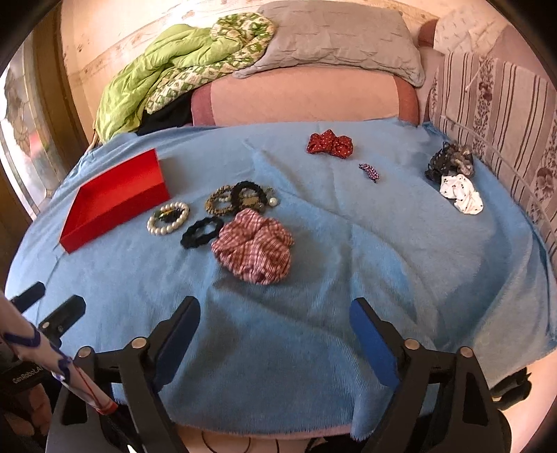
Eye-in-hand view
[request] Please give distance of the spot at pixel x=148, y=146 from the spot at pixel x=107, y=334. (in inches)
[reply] 23.8 inches.
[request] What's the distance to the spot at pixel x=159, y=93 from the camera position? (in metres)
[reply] 0.569 metres.
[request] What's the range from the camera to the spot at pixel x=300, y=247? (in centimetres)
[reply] 23.0 centimetres.
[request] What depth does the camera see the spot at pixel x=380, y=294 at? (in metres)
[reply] 0.172 metres.
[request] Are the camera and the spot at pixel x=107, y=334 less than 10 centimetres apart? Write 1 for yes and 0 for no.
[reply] 0
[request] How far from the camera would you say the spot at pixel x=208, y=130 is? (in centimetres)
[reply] 58.6 centimetres.
